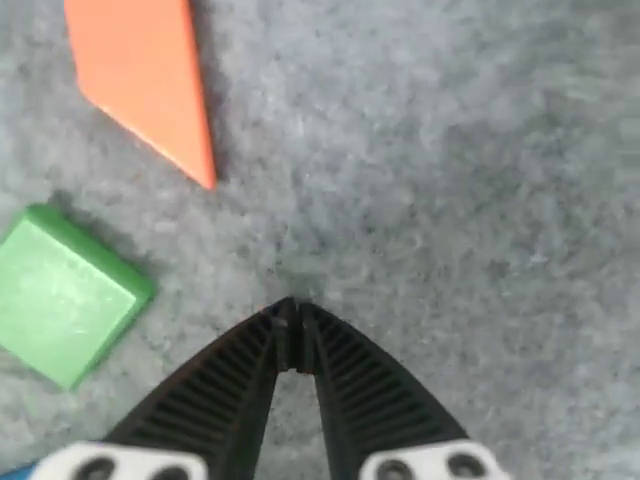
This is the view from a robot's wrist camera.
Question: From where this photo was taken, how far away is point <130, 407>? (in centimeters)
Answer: I'd say 13cm.

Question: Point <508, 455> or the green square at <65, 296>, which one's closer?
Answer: It looks like the green square at <65, 296> is nearer.

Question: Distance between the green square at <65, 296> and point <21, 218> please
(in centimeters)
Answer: That's roughly 2cm.

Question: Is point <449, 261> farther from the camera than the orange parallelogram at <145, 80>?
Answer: Yes

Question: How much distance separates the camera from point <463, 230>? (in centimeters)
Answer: Looks like 12cm.

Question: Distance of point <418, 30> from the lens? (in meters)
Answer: Somewhere near 0.11m.

